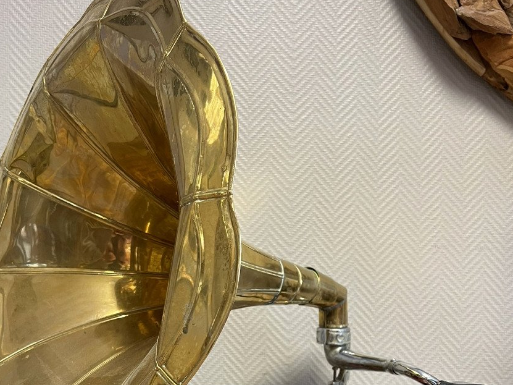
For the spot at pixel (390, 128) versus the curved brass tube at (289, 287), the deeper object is the spot at pixel (390, 128).
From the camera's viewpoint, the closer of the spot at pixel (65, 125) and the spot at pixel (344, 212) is the spot at pixel (65, 125).
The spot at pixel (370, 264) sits 1.29 meters from the camera.
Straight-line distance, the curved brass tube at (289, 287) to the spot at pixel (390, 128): 0.37 meters.
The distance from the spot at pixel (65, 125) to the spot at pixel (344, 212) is 0.43 meters.
